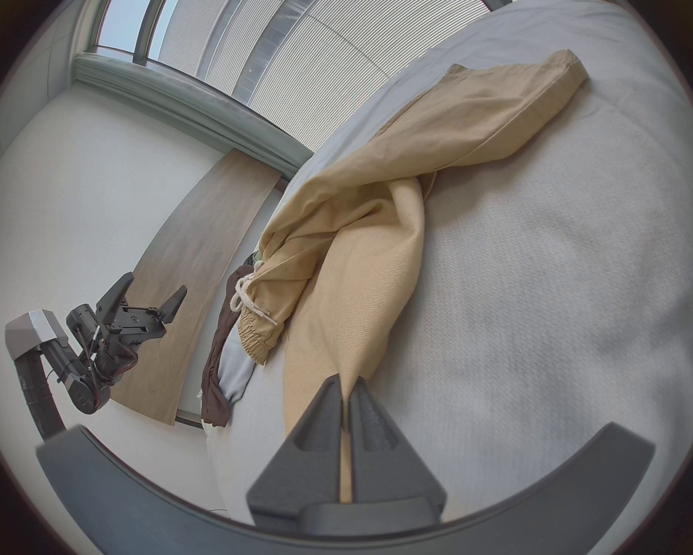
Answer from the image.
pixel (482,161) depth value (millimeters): 94
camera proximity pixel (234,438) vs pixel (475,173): pixel (475,173)
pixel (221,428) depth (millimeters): 292
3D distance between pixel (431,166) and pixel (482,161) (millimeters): 33
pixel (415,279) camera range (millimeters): 107
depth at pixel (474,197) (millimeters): 106
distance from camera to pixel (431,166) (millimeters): 108
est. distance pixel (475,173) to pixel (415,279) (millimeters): 90
